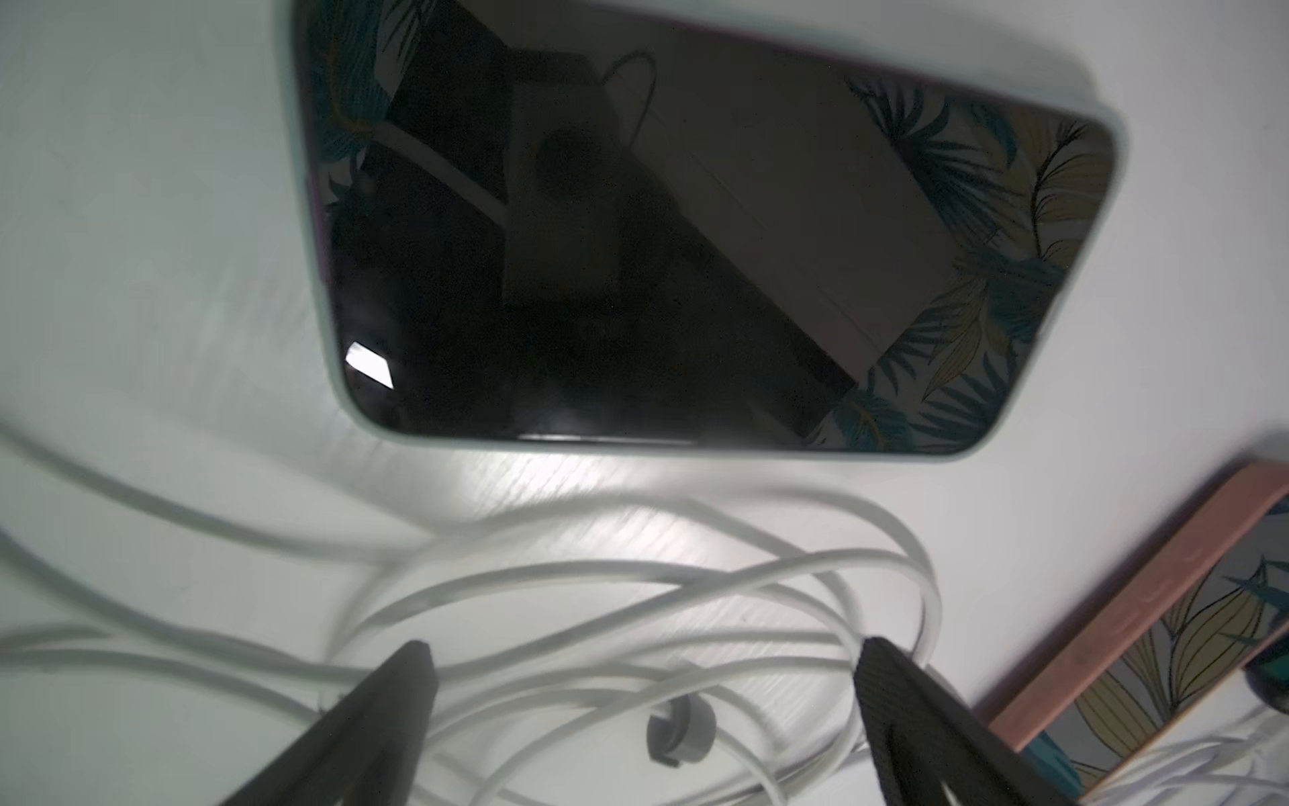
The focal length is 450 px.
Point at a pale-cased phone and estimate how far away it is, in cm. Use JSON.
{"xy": [696, 230], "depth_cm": 8.5}
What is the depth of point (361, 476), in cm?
9.8
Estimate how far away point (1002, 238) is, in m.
0.10
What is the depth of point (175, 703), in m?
0.12
